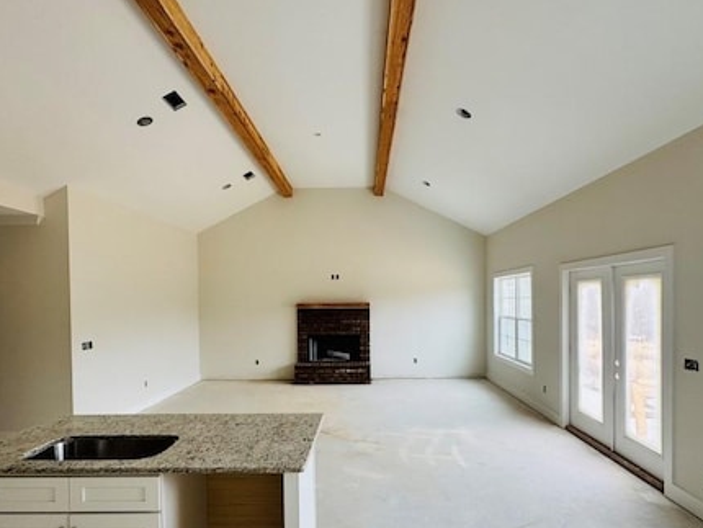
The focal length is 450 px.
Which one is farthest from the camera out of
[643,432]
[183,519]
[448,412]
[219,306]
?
[219,306]

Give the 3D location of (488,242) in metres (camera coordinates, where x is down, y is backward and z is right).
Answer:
(-0.35, -8.30, 2.54)

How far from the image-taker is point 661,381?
340 cm

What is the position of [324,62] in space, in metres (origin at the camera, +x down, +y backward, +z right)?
(-1.74, -4.13, -0.23)

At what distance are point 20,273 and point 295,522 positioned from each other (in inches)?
174

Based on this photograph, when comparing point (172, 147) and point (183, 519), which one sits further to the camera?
point (172, 147)

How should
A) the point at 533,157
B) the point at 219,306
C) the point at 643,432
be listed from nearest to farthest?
the point at 643,432 → the point at 533,157 → the point at 219,306

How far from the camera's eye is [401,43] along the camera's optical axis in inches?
137

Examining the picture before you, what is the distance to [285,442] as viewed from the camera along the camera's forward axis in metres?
2.14

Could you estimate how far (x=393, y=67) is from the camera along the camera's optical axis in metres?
3.84

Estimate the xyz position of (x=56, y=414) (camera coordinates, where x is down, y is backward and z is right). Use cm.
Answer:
(160, -460, -309)

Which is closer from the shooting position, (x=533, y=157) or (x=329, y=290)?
(x=533, y=157)

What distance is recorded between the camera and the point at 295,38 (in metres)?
3.73

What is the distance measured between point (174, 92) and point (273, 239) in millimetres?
4456

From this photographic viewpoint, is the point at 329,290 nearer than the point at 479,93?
No

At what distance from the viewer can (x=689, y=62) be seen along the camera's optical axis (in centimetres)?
263

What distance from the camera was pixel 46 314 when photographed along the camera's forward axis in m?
4.69

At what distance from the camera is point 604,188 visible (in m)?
4.25

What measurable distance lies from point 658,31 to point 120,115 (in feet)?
13.4

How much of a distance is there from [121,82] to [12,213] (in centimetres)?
203

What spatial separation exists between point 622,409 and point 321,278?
5551 mm

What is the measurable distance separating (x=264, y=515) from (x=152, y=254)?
5.18 m

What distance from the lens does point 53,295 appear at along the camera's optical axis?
4718 mm
